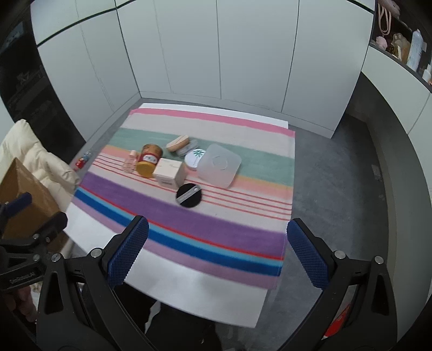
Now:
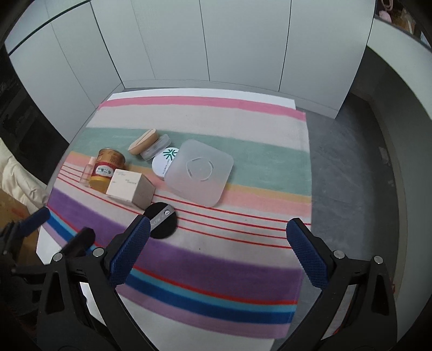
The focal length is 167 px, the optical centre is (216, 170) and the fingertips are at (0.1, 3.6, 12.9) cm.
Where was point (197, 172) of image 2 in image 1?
[218, 164]
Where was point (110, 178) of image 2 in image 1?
[156, 164]
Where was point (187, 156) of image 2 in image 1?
[212, 154]
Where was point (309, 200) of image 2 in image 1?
[291, 189]
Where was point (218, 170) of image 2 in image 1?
[231, 165]
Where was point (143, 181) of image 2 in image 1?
[182, 167]
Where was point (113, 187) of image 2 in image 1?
[160, 169]
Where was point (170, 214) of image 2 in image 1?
[198, 191]
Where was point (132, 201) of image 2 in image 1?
[174, 178]
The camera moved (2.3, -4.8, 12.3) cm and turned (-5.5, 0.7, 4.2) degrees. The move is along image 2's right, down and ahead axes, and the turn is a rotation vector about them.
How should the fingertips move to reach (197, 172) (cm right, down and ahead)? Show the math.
In image 1: (218, 164)
Lens distortion: small
Corrected for the turn = (218, 164) rotated by (5.5, -0.7, -4.2) degrees = (215, 148)
Shift in y = 148 - 172 = -24 px
Pixels from centre = 148 - 170 = -22 px
Depth = (focal length * move down - pixels from centre * move ahead) / shift = (167 * (-4.8) - (-22) * 12.3) / (-24) = (-801.6 - (-270.6)) / (-24) = -531 / (-24) = 22.1 cm
Right of the camera = (x - centre x) * depth / focal length = (197 - 216) * 22.1 / 167 = -2.5 cm
Down from the camera = (y - centre y) * depth / focal length = (172 - 170) * 22.1 / 167 = 0.3 cm
From the fingertips = (right, down, depth) - fingertips = (-2.5, 0.3, 22.1) - (0.1, 3.6, 12.9) = (-2.6, -3.3, 9.2) cm
Between the fingers? no
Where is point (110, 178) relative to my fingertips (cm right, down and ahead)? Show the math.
In image 1: (156, 164)
Lens distortion: too large to triangulate
Depth ≈ 22.2 cm
Right of the camera ≈ -16.5 cm
Down from the camera ≈ 1.3 cm
From the fingertips = (right, down, depth) - fingertips = (-16.5, 1.3, 22.2) - (0.1, 3.6, 12.9) = (-16.6, -2.3, 9.3) cm
Between the fingers? no
